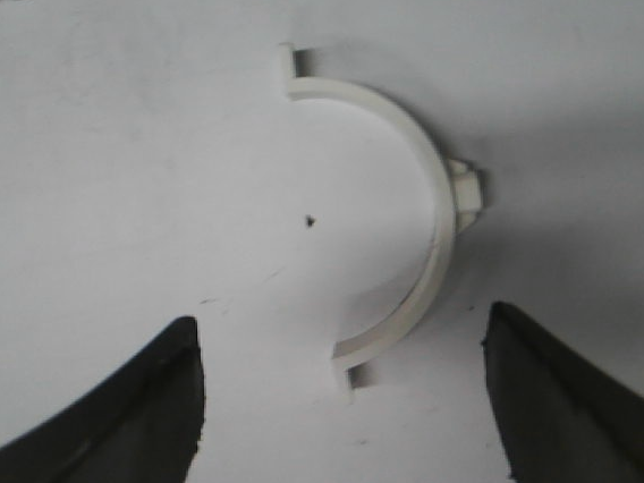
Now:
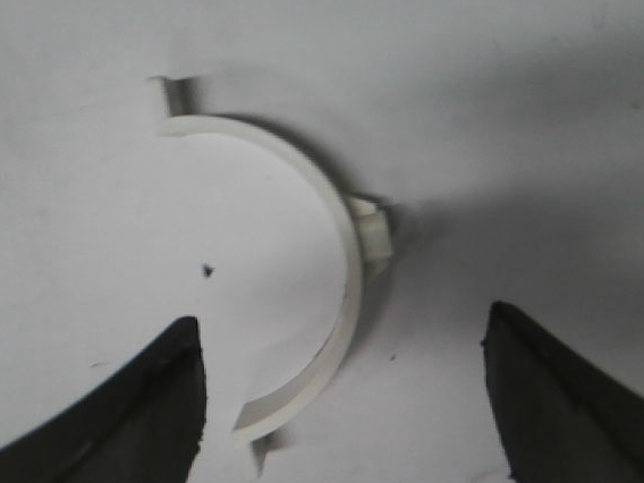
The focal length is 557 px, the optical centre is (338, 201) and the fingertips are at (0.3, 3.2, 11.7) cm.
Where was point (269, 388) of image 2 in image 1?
[360, 327]
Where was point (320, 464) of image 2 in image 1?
[403, 399]
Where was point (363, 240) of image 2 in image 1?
[456, 194]
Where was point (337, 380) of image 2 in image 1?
[422, 324]
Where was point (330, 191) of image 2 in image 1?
[431, 150]
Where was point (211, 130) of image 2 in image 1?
[326, 95]
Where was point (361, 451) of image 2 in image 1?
[440, 391]
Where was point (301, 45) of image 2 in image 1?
[406, 27]
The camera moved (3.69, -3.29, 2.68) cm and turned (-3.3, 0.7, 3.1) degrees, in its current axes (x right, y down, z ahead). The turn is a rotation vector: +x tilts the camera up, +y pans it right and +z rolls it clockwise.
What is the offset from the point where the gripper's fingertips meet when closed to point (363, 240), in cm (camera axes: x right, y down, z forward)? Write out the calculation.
In image 1: (456, 194)
Lens distortion: small
Corrected for the turn = (456, 194) rotated by (3.3, -0.7, -3.1) degrees = (448, 156)
Disparity in x = 448 - 363 = 85 px
Pixels from centre = 448 - 338 = 110 px
Depth = (focal length × move right - pixels from centre × move ahead) / disparity = (557 × 3.69 - 110 × 2.68) / 85 = (2055.33 - 294.8) / 85 = 1760.53 / 85 = 20.7 cm
Right of the camera = (x - centre x) × depth / focal length = (363 - 338) × 20.7 / 557 = 0.9 cm
Down from the camera = (y - centre y) × depth / focal length = (240 - 201) × 20.7 / 557 = 1.4 cm
Offset = (right, down, depth) - fingertips = (0.9, 1.4, 20.7) - (0.3, 3.2, 11.7) = (0.6, -1.8, 9.0) cm
Between the fingers? no
